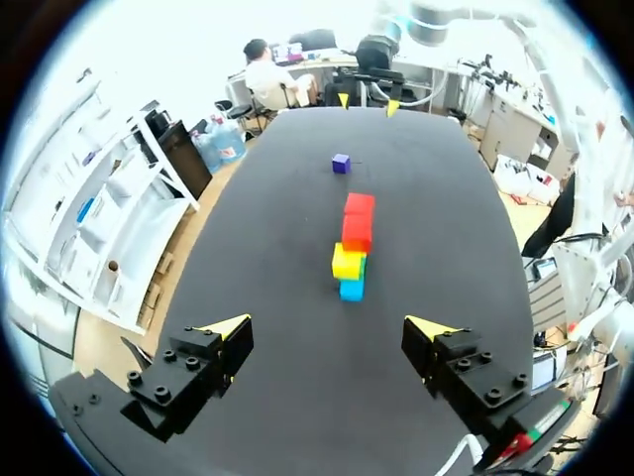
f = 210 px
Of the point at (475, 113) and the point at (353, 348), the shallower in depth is the point at (353, 348).
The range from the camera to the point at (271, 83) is 1.46 m.
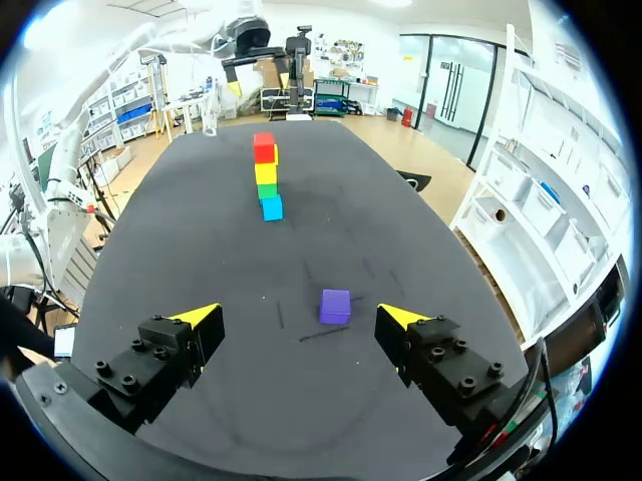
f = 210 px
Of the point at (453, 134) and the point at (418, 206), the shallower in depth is the point at (418, 206).
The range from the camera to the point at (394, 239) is 0.32 m.
